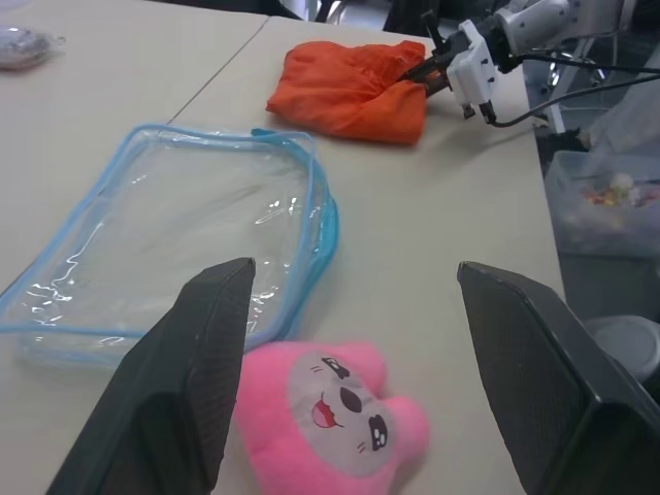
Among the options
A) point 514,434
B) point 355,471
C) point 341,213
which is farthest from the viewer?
point 341,213

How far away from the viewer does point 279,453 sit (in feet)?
0.631

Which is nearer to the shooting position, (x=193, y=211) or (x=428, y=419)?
(x=428, y=419)

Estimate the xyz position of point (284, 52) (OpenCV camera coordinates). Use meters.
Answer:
(-0.070, -0.296, 0.603)

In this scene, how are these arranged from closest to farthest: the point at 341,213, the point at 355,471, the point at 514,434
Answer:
the point at 514,434
the point at 355,471
the point at 341,213

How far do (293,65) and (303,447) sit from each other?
17.44 inches

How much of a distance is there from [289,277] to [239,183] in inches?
5.56

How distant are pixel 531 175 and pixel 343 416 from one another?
309 mm

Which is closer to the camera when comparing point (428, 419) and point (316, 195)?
point (428, 419)

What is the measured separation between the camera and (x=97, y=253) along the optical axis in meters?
0.319

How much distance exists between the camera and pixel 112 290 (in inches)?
11.53

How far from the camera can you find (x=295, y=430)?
198 millimetres

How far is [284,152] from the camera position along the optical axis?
0.413 metres

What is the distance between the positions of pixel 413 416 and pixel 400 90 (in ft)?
1.123

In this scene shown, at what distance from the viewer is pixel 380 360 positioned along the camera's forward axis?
24.6cm

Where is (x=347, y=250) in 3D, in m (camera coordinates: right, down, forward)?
(0.013, 0.001, 0.315)

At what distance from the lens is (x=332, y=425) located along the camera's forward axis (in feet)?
0.664

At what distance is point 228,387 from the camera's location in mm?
77

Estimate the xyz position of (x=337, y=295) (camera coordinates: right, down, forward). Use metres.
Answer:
(0.005, 0.033, 0.283)

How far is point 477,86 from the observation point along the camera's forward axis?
0.391 metres

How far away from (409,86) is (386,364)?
1.042ft

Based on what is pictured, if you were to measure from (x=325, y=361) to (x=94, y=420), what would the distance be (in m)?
0.176

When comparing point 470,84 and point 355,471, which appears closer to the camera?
point 355,471
